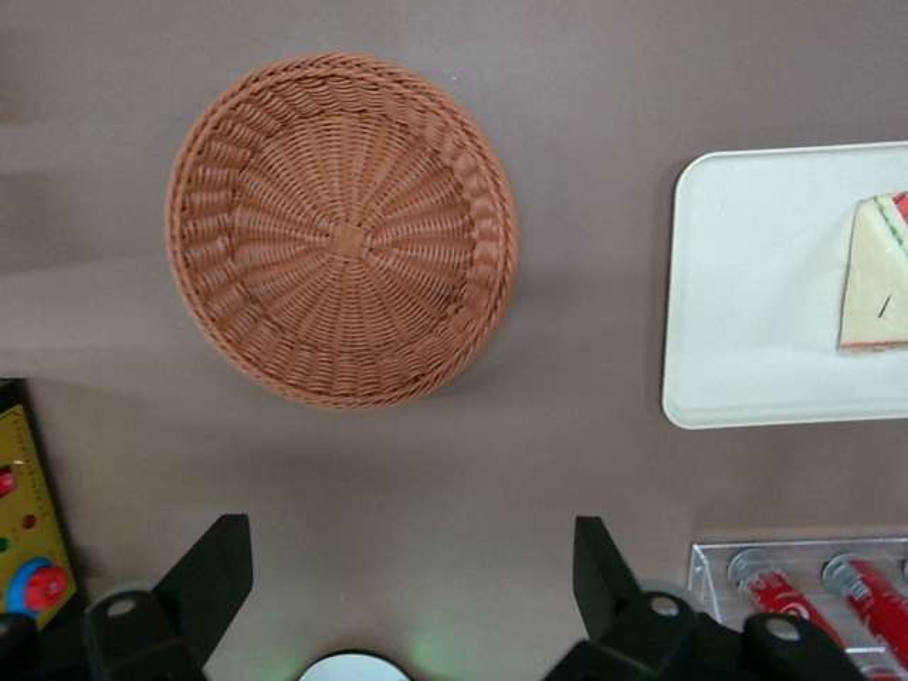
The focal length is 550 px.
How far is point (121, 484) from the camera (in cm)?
58.9
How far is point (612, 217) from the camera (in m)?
0.500
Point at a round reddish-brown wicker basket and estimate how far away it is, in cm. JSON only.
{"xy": [341, 229], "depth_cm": 48.9}
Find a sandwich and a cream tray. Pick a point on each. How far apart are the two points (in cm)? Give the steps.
Sandwich: at (877, 277), depth ≈ 47.9 cm
Cream tray: at (751, 284), depth ≈ 51.9 cm
Offset across the image ≈ 9.0 cm
Depth offset = 51.9 - 47.9 = 4.0 cm
Straight-line distance = √(offset across the image² + depth offset²) = √(9.0² + 4.0²) = 9.8 cm
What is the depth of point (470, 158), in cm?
43.5
